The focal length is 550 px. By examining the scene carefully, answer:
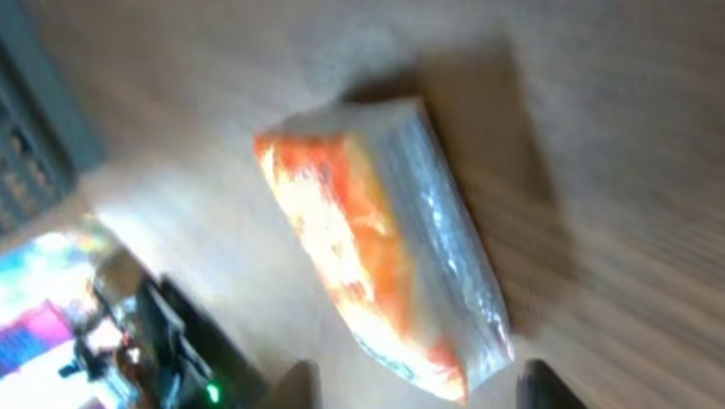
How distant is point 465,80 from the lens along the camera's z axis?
112 mm

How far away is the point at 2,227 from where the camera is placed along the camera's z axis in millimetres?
518

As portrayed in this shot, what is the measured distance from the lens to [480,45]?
0.340 ft

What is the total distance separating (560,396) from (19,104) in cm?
53.8

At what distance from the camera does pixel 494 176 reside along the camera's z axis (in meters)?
0.120

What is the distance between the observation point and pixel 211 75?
0.220 m

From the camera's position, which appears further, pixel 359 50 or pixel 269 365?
pixel 269 365

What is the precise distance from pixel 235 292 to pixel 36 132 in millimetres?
260

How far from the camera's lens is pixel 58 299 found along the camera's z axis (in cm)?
253.7

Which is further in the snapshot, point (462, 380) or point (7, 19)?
point (7, 19)

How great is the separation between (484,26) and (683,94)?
0.038 meters

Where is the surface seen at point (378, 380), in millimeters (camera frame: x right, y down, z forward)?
(8, 81, 256)

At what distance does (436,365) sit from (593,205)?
0.057m

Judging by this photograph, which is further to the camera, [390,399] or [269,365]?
[269,365]

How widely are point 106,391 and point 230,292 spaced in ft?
7.450

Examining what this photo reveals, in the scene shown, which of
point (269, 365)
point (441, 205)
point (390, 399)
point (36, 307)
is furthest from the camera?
point (36, 307)

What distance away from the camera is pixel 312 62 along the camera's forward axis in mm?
156

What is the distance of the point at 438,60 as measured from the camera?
115mm

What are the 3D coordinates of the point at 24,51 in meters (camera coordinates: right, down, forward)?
(-0.282, -0.128, 0.483)

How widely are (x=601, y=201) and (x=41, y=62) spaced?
52.0 cm

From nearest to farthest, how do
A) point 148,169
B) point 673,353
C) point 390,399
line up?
point 673,353 → point 390,399 → point 148,169

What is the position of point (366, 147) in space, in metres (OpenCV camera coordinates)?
(0.001, -0.012, 0.119)

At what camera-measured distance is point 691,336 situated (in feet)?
0.325
